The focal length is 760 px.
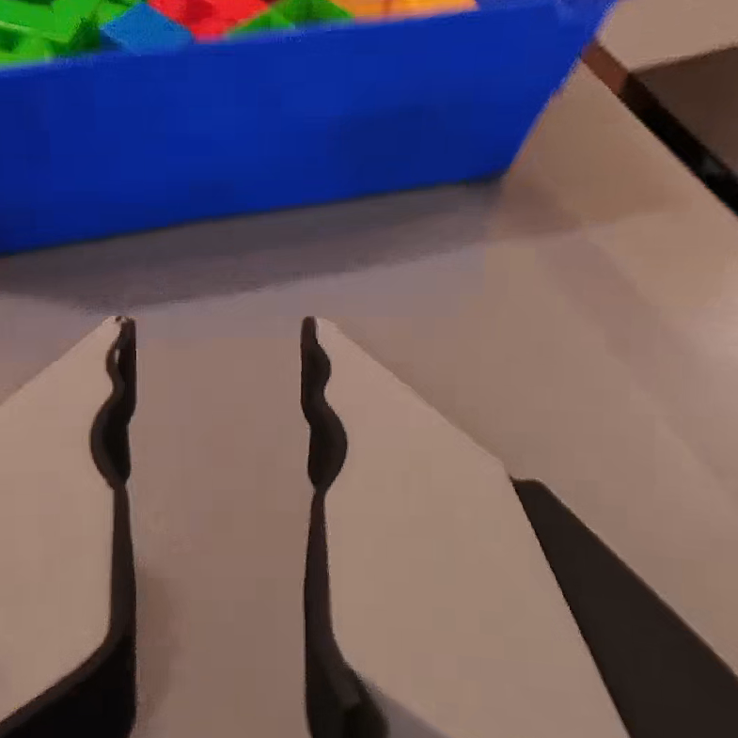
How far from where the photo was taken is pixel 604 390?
345 millimetres

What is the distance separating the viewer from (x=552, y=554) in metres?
0.088

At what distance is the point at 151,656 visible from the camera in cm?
24.5

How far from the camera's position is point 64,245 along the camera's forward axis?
1.089 feet

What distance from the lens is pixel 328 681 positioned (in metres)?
0.073

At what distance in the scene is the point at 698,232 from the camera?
0.410 m

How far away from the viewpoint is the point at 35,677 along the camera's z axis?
0.064 metres

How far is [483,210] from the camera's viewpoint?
39.3 cm

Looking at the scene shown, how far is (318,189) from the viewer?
362 mm
